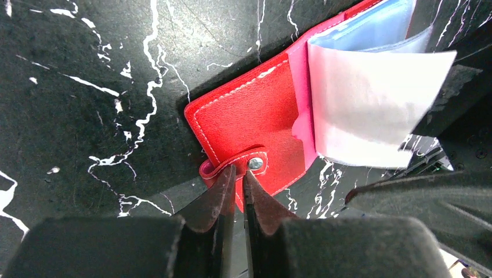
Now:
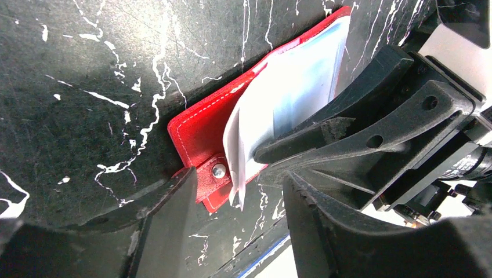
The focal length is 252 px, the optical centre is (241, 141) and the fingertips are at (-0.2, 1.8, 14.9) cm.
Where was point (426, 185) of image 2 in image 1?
out of view
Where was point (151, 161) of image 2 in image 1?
[152, 155]
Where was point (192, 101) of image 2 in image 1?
[197, 90]
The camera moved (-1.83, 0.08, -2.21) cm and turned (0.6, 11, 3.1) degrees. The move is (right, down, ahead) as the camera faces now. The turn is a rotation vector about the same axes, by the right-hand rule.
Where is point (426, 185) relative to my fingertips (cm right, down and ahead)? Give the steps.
Match in image 1: out of view, so can't triangulate
Depth ~ 16.1 cm
Right of the camera ~ 12.0 cm
Down from the camera ~ 2.8 cm
From the fingertips = (right, down, depth) - fingertips = (12.0, 2.8, 16.1) - (-0.2, 1.8, 14.9) = (12.2, 1.0, 1.2) cm
Is that point where the fingertips would close? no
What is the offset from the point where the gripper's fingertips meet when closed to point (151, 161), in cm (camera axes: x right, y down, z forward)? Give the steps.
Match in image 1: (152, 155)
Lens distortion: small
Without the rotation = (152, 155) rotated by (-0.6, -11, -3.1) degrees = (94, 166)
Shift in x = 94 - 151 = -57 px
Pixels from centre = 94 - 241 = -147 px
Depth = (focal length * move right - pixels from centre * move ahead) / shift = (252 * (-1.83) - (-147) * (-2.21)) / (-57) = (-461.16 - 324.87) / (-57) = -786.03 / (-57) = 13.8 cm
Right of the camera = (x - centre x) * depth / focal length = (151 - 241) * 13.8 / 252 = -4.9 cm
Down from the camera = (y - centre y) * depth / focal length = (161 - 141) * 13.8 / 252 = 1.1 cm
From the fingertips = (right, down, depth) - fingertips = (-4.9, 1.1, 13.8) - (-0.2, 1.8, 14.9) = (-4.7, -0.7, -1.1) cm
Is that point where the fingertips would close? maybe
